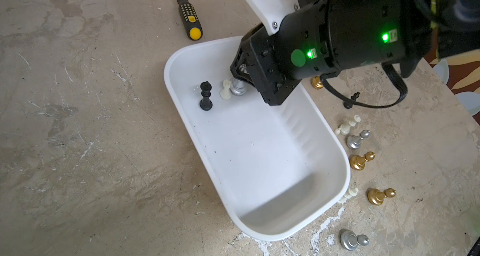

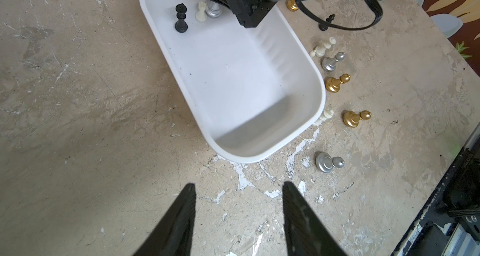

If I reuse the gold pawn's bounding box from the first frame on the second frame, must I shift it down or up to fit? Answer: up
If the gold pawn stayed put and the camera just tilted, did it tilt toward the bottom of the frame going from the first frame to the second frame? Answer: yes
